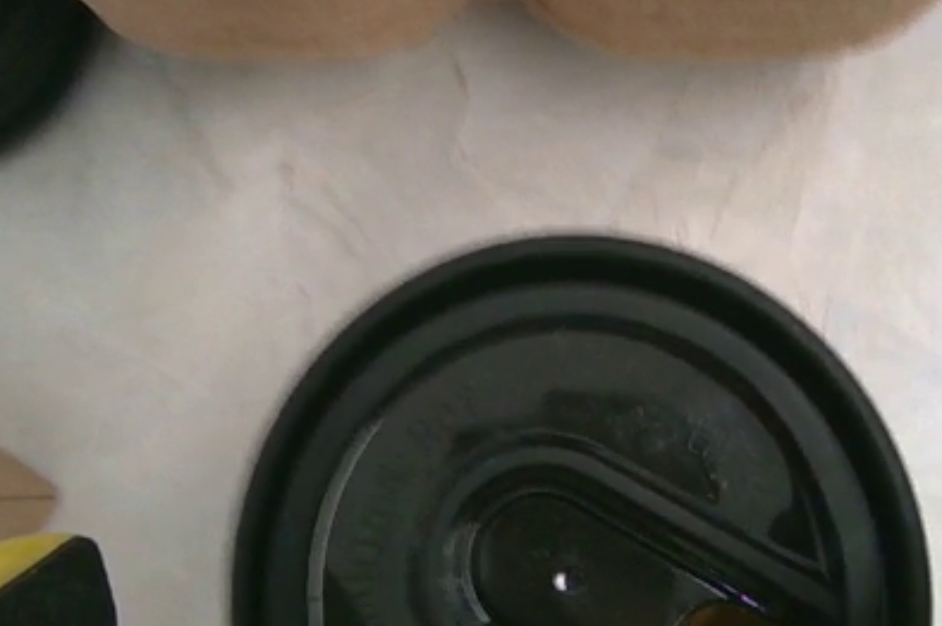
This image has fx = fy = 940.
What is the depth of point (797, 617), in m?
0.12
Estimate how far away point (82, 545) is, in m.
0.09
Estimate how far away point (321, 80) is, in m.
0.27
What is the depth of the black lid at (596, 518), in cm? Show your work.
Physical size ≈ 8.9 cm
Opposite edges: (242, 518), (916, 518)
Size in pixels = 916 - 242 = 674 px
Distance from the camera = focal length * physical size / size in pixels = 940 * 8.9 / 674 = 12.4 cm
